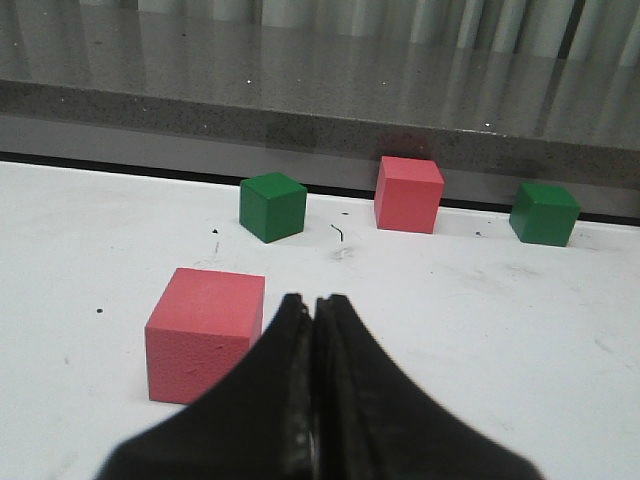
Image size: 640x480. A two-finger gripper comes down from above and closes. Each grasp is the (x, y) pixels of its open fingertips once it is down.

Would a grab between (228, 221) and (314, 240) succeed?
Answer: No

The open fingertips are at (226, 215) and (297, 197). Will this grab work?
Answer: Yes

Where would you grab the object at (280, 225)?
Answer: [[232, 202], [311, 221]]

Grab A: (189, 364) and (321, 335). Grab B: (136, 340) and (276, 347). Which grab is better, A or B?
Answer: B

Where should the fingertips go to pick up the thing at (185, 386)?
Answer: [[138, 347], [274, 324]]

